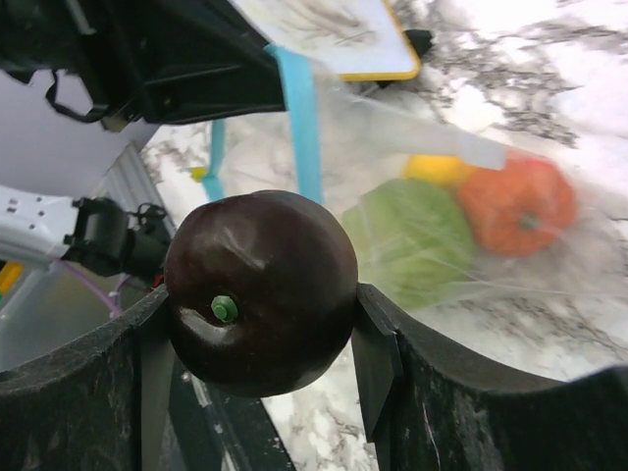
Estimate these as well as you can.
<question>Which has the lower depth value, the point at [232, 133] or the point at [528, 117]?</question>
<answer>point at [528, 117]</answer>
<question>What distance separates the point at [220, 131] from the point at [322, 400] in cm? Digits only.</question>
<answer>27.8</answer>
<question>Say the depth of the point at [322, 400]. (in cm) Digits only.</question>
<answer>40.9</answer>
